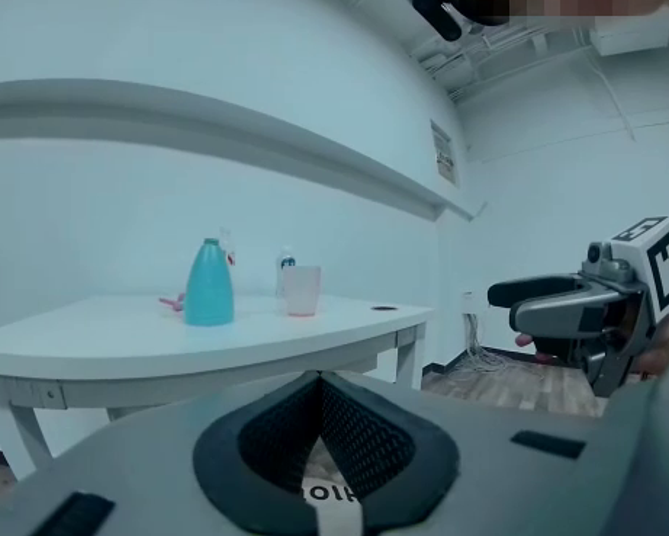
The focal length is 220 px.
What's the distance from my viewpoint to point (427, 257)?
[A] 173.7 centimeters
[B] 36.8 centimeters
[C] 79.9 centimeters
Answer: [A]
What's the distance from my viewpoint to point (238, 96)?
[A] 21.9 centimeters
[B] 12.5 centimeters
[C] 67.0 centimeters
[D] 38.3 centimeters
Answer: [C]
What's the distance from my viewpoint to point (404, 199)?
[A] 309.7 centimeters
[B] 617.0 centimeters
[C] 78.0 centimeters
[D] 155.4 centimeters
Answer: [D]
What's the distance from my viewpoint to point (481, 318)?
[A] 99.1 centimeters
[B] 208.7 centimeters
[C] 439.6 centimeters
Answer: [B]
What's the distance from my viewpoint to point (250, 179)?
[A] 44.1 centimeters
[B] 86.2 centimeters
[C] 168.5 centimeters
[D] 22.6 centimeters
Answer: [B]
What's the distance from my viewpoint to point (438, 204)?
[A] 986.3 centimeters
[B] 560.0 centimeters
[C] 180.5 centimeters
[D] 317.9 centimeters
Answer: [C]
